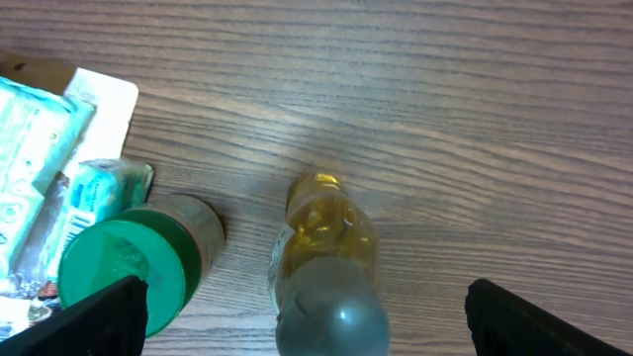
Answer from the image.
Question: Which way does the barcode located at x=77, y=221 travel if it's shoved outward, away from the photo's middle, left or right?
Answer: left

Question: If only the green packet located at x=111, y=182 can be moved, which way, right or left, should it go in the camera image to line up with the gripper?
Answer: right

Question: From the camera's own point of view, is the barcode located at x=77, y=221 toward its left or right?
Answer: left

